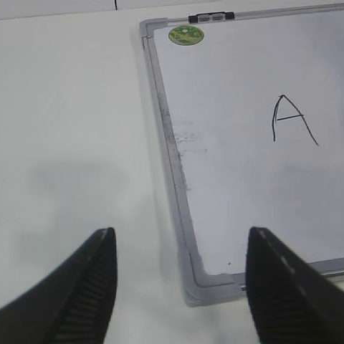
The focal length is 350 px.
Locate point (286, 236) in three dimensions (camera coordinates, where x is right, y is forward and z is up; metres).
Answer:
(0.109, 0.337, -0.061)

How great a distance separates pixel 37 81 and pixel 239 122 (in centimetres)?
28.3

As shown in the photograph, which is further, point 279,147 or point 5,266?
point 279,147

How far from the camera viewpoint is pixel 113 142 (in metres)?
0.420

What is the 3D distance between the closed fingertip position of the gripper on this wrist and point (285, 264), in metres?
0.040

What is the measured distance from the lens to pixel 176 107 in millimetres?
446

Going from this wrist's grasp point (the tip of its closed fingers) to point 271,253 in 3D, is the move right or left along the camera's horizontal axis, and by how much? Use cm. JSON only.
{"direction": "right", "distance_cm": 2.4}

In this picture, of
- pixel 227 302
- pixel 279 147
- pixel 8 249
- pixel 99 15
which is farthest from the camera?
pixel 99 15

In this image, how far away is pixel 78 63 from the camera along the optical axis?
51.3 centimetres

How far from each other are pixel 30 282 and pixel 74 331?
272 millimetres

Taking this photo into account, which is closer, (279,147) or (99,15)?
(279,147)

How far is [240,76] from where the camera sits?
18.95 inches

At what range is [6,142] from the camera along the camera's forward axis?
0.422 metres

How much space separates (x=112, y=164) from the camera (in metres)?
0.400

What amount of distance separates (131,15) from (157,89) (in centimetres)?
19.9

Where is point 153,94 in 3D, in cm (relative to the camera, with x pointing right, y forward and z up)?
(-2.4, 46.5, 10.2)

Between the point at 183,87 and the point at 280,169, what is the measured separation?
0.174m

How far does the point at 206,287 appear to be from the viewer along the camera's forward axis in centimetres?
30.5

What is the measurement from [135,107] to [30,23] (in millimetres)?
274

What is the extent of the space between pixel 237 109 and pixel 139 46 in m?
0.198

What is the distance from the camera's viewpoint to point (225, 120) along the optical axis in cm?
43.1

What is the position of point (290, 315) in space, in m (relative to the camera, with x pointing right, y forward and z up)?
(0.026, 0.080, -0.032)

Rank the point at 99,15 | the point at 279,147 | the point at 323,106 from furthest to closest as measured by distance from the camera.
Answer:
1. the point at 99,15
2. the point at 323,106
3. the point at 279,147

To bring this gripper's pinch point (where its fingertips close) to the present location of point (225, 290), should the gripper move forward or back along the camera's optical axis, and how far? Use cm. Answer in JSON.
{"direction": "forward", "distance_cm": 18.2}

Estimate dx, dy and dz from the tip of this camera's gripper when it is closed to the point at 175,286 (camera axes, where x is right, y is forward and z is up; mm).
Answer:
(0, 196, -73)

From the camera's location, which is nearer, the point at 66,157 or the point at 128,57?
the point at 66,157

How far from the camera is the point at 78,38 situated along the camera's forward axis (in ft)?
1.806
